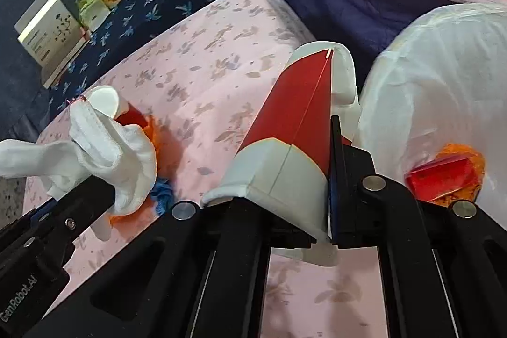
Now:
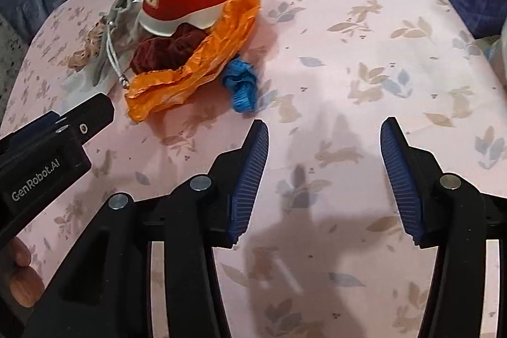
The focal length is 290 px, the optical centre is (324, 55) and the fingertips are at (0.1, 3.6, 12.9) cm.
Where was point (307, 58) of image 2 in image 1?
[202, 168]
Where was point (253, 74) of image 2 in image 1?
[168, 187]
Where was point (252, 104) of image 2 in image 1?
[169, 210]
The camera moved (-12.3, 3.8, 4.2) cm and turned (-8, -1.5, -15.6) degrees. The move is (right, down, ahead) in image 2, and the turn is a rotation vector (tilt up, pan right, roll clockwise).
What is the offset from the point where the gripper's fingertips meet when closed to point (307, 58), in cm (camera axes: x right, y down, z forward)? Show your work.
Same point in image 1: (202, 168)
Lens distortion: too large to triangulate
Depth by eye: about 22.9 cm
Right of the camera = (x - centre x) * depth / focal length = (307 - 324) * 22.9 / 290 = -1.3 cm
Down from the camera = (y - centre y) * depth / focal length = (58 - 55) * 22.9 / 290 = 0.2 cm
Offset = (right, down, depth) - fingertips = (-1.3, 0.2, 22.9) - (0.1, 3.6, 12.9) = (-1.4, -3.4, 10.0) cm
Would the fingertips close on that exact spot? no
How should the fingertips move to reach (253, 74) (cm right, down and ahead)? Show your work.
Same point in image 1: (168, 187)
Lens distortion: too large to triangulate
Depth by eye: about 21.5 cm
Right of the camera = (x - centre x) * depth / focal length = (253 - 324) * 21.5 / 290 = -5.3 cm
Down from the camera = (y - centre y) * depth / focal length = (74 - 55) * 21.5 / 290 = 1.4 cm
Offset = (right, down, depth) - fingertips = (-5.3, 1.4, 21.5) - (0.1, 3.6, 12.9) = (-5.4, -2.2, 8.6) cm
Would the fingertips close on that exact spot? no
